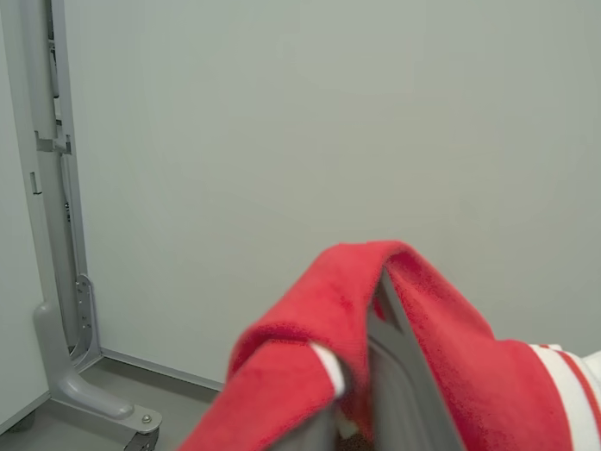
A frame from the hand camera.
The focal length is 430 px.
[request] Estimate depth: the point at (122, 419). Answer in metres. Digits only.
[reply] 0.73
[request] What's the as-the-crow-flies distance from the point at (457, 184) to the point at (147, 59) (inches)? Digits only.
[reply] 19
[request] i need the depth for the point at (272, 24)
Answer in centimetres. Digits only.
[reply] 57
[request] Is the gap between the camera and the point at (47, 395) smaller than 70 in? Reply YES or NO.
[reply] YES
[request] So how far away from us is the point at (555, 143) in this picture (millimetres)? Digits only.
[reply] 506
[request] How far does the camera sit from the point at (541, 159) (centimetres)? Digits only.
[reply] 52
